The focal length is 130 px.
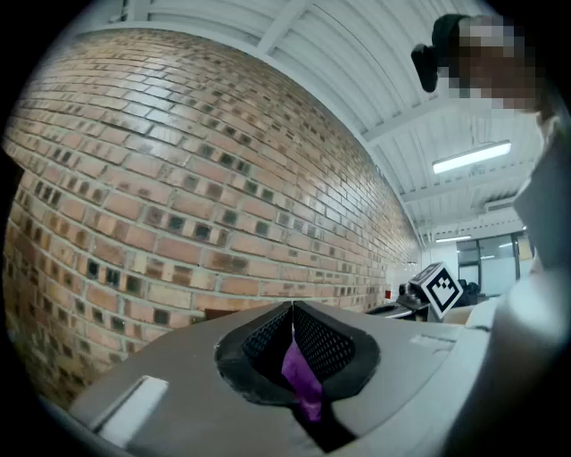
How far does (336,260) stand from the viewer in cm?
72.2

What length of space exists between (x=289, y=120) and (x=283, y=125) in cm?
6.7

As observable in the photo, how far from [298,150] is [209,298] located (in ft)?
2.25

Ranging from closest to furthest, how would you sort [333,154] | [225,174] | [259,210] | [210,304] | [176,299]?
[176,299]
[210,304]
[225,174]
[259,210]
[333,154]

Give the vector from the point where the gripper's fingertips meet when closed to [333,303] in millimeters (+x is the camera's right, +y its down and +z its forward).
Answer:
(241, 367, 582)

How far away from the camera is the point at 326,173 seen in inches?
27.91

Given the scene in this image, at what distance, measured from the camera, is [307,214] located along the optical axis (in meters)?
0.59

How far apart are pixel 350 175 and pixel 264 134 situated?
700 millimetres

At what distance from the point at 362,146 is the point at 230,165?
1433 mm

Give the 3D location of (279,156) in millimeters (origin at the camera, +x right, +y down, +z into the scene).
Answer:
(-40, -300, 513)

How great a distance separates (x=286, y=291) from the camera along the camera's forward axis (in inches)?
19.63

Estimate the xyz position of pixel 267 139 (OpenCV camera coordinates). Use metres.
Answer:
(-0.089, -0.362, 0.479)

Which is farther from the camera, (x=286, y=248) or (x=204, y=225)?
(x=286, y=248)

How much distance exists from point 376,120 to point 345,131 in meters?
0.77

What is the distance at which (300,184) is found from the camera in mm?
576

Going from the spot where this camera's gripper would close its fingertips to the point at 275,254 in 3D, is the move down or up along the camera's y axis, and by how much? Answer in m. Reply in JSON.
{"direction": "down", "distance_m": 0.038}

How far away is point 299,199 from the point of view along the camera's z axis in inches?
22.29

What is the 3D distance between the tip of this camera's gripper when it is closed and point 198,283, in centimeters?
34.4

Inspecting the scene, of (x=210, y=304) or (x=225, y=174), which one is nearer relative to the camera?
(x=210, y=304)

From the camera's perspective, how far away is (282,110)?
536mm

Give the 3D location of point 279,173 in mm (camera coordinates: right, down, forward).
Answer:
(-39, -222, 510)

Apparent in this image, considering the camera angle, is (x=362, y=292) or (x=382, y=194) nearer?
(x=362, y=292)

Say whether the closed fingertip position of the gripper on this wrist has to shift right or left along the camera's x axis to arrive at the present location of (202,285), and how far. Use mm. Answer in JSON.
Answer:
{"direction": "left", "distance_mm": 249}

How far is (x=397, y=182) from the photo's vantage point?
2.04 m

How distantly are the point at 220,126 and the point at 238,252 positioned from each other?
43.1 centimetres

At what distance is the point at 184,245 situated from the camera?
0.30 meters

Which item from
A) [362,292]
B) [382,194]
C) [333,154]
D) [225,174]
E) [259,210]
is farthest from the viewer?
[382,194]
